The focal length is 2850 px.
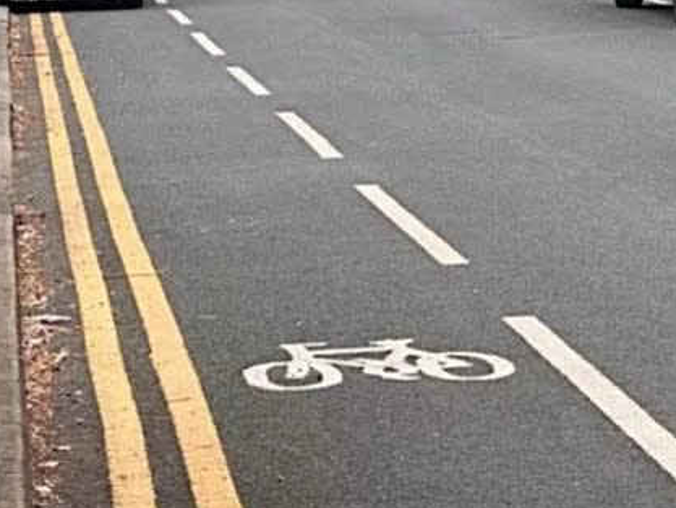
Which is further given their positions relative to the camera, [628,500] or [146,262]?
[146,262]

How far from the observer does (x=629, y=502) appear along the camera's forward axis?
24.7ft

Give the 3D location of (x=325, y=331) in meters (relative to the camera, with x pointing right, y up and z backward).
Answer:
(-0.05, -0.28, -10.09)

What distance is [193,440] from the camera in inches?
331

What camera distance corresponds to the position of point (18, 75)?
21.1 metres

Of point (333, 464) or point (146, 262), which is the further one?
point (146, 262)

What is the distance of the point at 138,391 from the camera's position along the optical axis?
360 inches

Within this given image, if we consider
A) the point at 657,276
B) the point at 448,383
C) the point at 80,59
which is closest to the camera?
the point at 448,383

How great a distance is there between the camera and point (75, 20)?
26958 millimetres

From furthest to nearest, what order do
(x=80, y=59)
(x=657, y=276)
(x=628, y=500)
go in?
(x=80, y=59) → (x=657, y=276) → (x=628, y=500)

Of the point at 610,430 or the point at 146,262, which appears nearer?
the point at 610,430

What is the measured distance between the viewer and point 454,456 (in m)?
8.12

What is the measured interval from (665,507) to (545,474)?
490 millimetres

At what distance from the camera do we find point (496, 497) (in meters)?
7.63

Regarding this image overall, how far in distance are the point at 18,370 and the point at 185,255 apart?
9.14 ft

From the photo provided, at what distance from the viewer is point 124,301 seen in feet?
35.6

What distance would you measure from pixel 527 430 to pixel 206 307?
8.13 ft

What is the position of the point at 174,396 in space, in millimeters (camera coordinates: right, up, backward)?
(-520, -453, -9055)

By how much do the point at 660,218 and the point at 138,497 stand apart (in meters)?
5.59

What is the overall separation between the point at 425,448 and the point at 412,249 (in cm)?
379

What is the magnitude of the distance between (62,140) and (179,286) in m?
5.42

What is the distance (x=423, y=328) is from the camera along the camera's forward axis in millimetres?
10116

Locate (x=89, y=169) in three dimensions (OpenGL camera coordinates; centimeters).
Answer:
(-130, 44, -1499)
